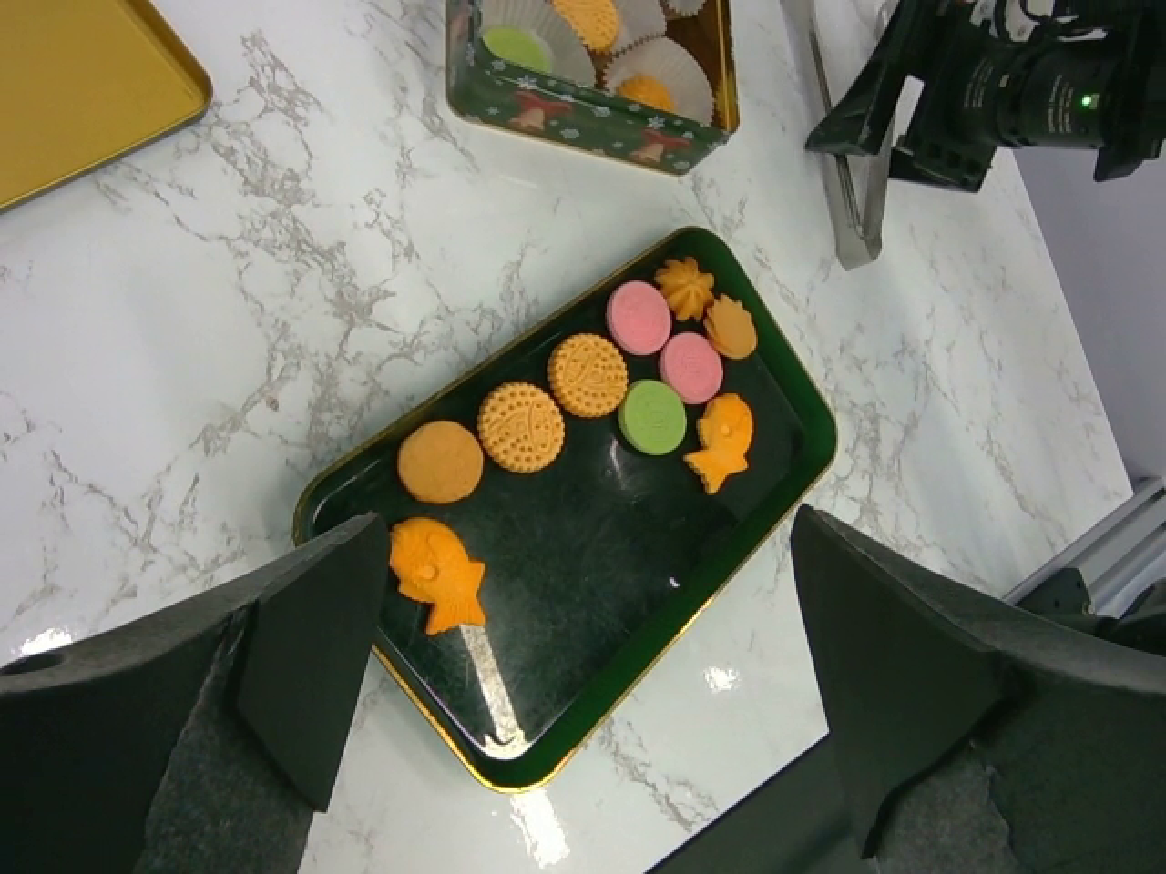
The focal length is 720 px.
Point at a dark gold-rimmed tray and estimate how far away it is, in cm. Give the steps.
Location: (605, 547)
Edges: (489, 361), (680, 631)
Apparent size = sqrt((680 - 489)**2 + (631 - 361)**2) = 331 px
Real size ~ 18.1 cm
Depth = focal length * real size / apparent size = 720 * 18.1 / 331 = 39.4 cm
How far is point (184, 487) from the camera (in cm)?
31.0
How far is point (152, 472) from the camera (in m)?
0.305
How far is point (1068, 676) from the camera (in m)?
0.064
